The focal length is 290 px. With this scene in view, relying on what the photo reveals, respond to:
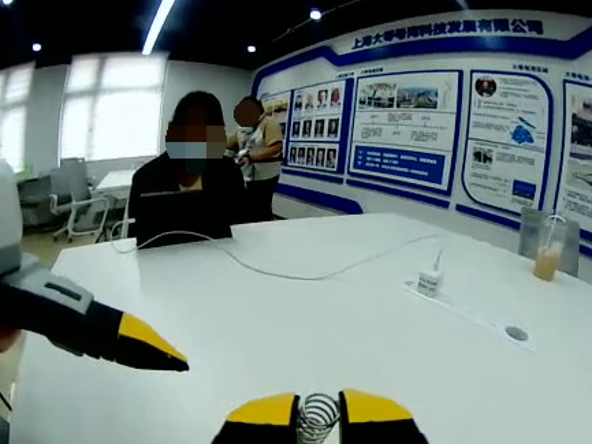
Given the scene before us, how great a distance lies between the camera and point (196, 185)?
2.659 feet

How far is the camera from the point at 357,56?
2680 mm

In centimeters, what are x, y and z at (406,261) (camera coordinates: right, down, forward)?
(24.3, 8.4, 59.4)

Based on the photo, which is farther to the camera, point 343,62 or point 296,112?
point 296,112

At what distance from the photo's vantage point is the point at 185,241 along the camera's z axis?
61.8 centimetres

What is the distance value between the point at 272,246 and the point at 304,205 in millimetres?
3094

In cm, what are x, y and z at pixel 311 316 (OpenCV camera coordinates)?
(1.9, 12.3, 36.0)

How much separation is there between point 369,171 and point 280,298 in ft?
8.321

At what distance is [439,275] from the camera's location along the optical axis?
42.0cm

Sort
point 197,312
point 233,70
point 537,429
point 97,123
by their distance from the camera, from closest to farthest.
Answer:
1. point 537,429
2. point 197,312
3. point 97,123
4. point 233,70

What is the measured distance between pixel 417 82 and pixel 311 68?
1620 mm

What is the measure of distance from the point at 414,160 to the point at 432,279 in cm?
214.2

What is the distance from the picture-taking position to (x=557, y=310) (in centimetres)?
37.0

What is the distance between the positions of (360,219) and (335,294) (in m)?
0.609

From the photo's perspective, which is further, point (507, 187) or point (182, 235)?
point (507, 187)

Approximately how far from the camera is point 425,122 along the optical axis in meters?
2.154

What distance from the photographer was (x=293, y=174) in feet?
12.579

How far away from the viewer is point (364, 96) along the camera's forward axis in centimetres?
267.6

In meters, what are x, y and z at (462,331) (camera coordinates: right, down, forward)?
(0.229, 0.146, 0.327)

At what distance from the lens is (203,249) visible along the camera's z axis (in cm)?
58.1

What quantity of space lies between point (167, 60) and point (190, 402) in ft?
16.558

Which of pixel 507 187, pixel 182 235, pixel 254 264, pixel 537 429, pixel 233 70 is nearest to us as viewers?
pixel 537 429

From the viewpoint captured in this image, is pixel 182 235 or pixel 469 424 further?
pixel 182 235
